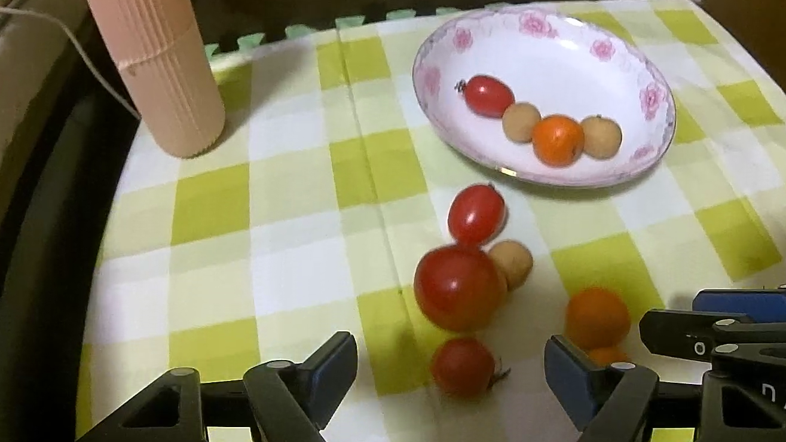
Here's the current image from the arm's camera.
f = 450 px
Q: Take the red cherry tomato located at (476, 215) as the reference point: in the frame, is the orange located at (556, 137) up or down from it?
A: up
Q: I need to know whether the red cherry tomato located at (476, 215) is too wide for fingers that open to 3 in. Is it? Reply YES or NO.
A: NO
